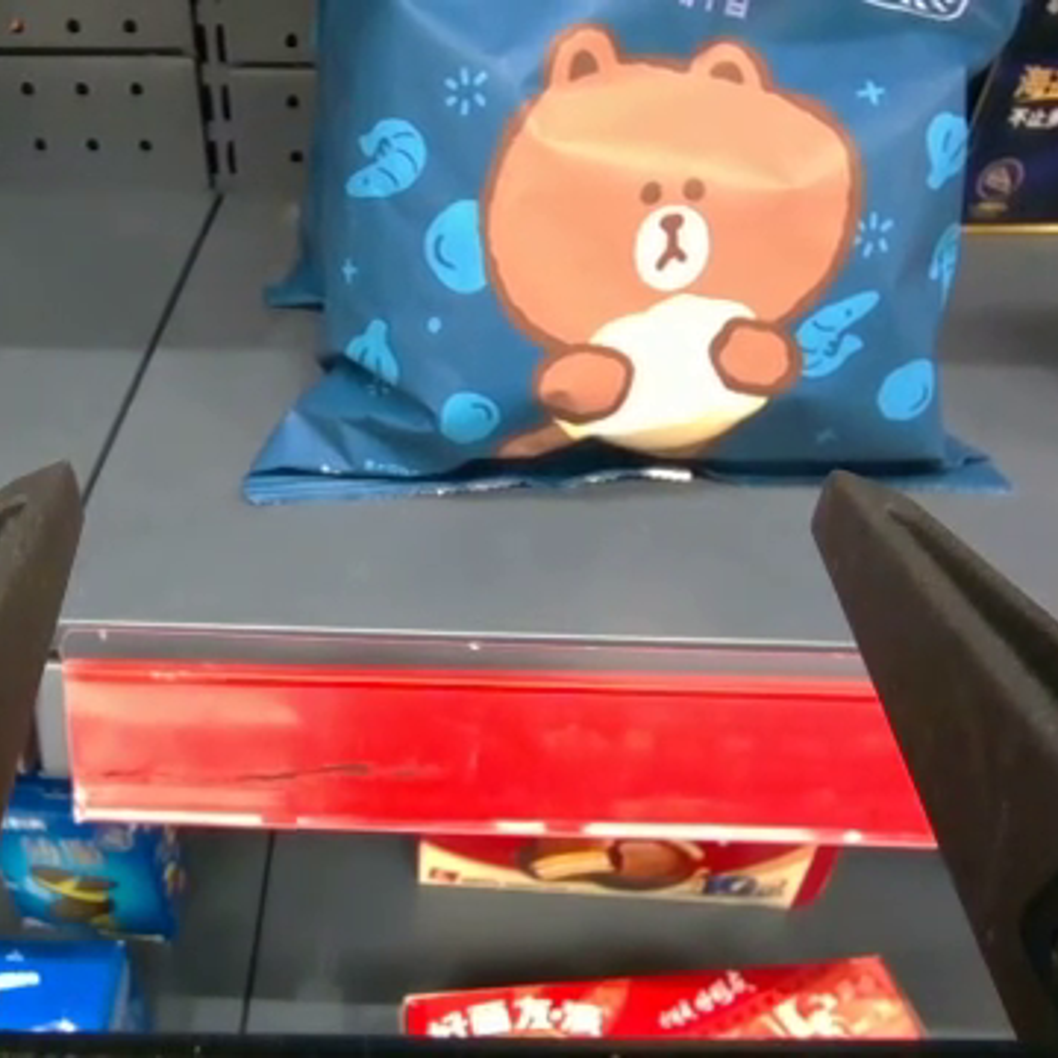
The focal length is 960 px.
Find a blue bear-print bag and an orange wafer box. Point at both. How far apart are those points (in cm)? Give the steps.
Blue bear-print bag: pixel (630, 218), depth ≈ 26.3 cm
Orange wafer box: pixel (833, 1000), depth ≈ 47.7 cm
Difference in the image plane ≈ 35.8 cm
Depth difference = 47.7 - 26.3 = 21.4 cm
Total distance = √(difference in the image plane² + depth difference²) = √(35.8² + 21.4²) = 41.7 cm
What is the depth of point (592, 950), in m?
0.589
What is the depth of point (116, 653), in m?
0.234
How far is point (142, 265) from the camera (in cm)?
40.2
